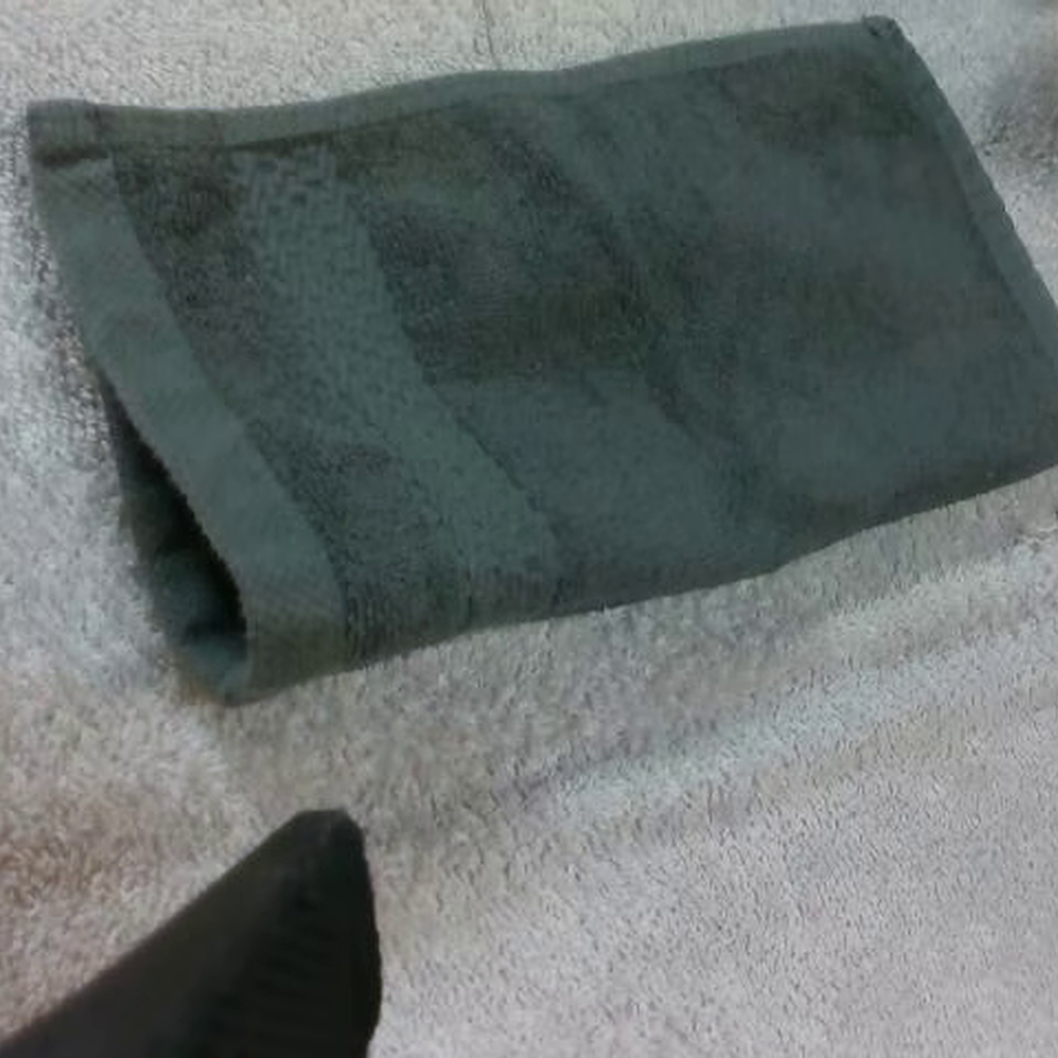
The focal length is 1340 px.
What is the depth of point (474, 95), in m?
0.349
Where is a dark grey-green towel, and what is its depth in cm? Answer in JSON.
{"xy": [474, 351], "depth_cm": 33.4}
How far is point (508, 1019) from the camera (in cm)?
30.0
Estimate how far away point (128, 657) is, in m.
0.275
